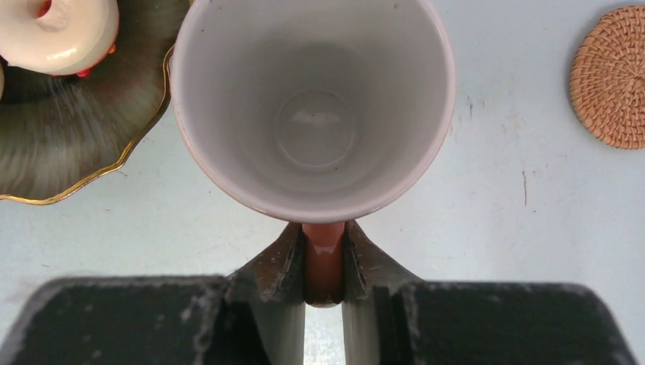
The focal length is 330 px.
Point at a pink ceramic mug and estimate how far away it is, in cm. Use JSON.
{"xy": [312, 81], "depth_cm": 17.2}
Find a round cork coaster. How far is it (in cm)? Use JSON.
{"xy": [608, 71], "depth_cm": 23.2}
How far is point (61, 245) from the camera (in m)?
0.215
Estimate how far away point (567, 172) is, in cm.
24.0
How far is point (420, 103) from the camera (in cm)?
11.1
